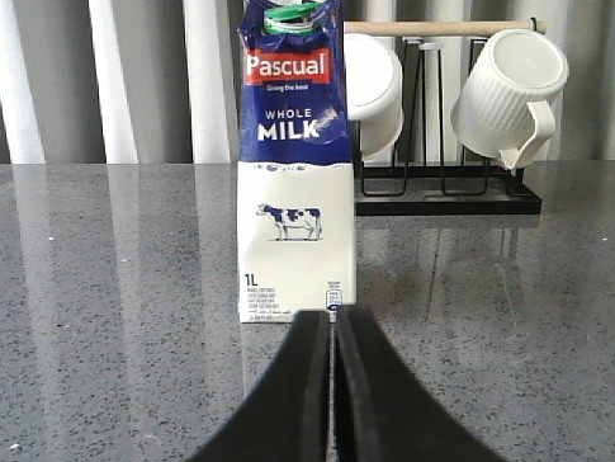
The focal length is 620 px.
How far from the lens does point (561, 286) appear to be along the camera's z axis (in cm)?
44.6

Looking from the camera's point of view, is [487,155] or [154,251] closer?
[154,251]

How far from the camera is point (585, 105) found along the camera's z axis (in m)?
0.778

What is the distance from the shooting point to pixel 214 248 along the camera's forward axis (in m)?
0.521

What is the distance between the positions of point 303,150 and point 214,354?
0.130 metres

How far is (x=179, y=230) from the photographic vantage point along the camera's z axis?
563mm

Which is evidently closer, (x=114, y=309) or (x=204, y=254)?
(x=114, y=309)

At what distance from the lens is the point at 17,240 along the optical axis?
1.796 ft

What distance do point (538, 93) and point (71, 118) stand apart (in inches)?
21.76

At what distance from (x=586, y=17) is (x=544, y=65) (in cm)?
28.5

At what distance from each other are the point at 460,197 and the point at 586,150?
0.286 meters

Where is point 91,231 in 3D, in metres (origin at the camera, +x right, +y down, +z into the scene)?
(-0.189, 0.000, 0.563)

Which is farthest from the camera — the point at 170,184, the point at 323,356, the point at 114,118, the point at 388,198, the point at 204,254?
the point at 114,118

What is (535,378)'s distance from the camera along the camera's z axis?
345 mm

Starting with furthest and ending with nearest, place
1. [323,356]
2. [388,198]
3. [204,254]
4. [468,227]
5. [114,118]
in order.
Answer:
1. [114,118]
2. [388,198]
3. [468,227]
4. [204,254]
5. [323,356]

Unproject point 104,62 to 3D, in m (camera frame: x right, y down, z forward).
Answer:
(-0.232, -0.193, 0.720)

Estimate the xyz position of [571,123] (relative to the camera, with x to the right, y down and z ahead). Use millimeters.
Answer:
(340, -138, 779)

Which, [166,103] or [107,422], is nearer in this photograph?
[107,422]

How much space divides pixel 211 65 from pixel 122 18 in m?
0.107

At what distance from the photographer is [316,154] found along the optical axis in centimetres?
35.6

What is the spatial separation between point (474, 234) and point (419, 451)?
491 mm

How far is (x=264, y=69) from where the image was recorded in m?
0.339

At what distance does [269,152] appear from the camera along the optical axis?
35.2cm
